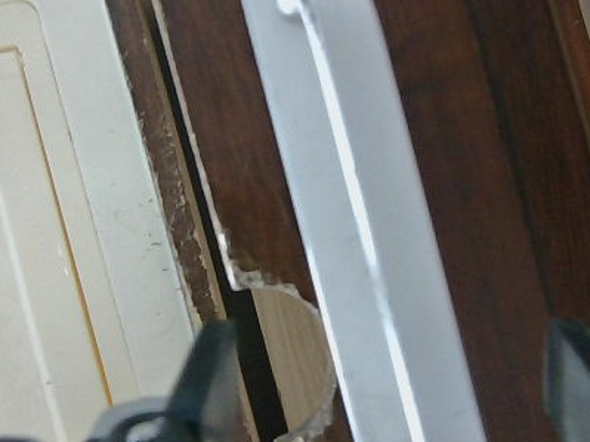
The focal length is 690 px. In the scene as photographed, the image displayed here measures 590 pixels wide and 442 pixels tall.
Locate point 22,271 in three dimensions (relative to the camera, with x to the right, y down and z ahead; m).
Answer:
(-0.111, 0.020, 0.293)

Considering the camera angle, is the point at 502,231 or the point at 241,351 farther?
the point at 241,351

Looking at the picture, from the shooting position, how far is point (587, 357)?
4.92 inches

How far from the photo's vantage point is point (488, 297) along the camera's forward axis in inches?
7.02

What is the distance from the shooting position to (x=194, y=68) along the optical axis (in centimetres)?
16.7

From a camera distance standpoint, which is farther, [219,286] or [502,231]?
[219,286]

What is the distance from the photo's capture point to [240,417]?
11.58 inches

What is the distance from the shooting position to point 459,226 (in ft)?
0.578

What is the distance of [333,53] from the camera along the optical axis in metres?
0.136

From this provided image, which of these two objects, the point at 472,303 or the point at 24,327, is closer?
the point at 472,303

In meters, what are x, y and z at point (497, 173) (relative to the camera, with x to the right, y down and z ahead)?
(0.053, -0.012, 0.177)

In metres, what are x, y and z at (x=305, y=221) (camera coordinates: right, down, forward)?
(0.002, 0.000, 0.163)

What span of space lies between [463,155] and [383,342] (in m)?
0.052

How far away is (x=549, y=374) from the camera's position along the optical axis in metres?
0.140

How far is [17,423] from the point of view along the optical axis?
29.5cm

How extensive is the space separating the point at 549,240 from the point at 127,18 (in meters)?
0.207

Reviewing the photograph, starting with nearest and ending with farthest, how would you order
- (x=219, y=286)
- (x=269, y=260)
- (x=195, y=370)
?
(x=195, y=370) → (x=269, y=260) → (x=219, y=286)

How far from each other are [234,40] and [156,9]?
2.1cm

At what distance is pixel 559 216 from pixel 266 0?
19.7cm

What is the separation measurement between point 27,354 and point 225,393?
0.193m

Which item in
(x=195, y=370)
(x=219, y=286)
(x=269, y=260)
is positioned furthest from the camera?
(x=219, y=286)

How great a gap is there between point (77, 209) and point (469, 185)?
0.588 feet

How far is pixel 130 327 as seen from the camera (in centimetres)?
29.7
